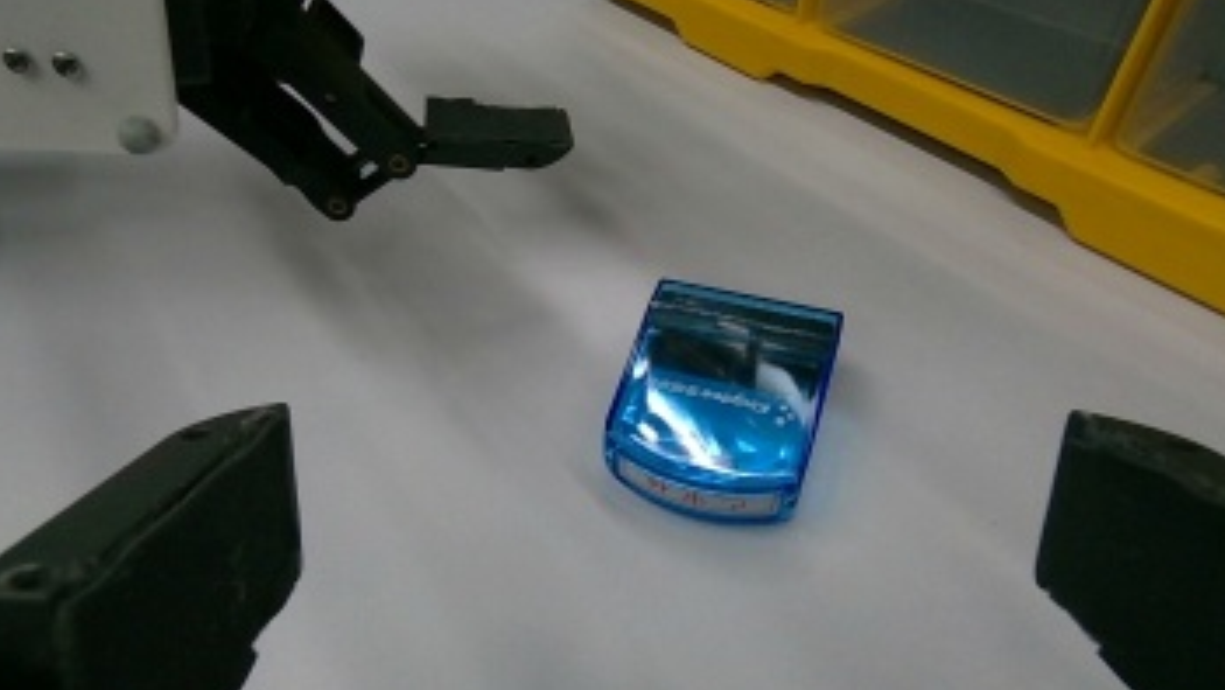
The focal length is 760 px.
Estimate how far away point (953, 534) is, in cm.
17.4
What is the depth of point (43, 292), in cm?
25.8
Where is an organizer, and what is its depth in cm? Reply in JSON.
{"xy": [1118, 71], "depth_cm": 21.8}
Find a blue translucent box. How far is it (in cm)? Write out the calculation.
Location: (719, 404)
Edges: (624, 379), (814, 426)
Size in the image = √((814 − 624)² + (426 − 379)²) = 196 px
True size ≈ 4.6 cm
Depth = focal length × true size ÷ size in the image = 760 × 4.6 ÷ 196 = 17.8 cm
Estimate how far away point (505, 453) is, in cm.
19.8
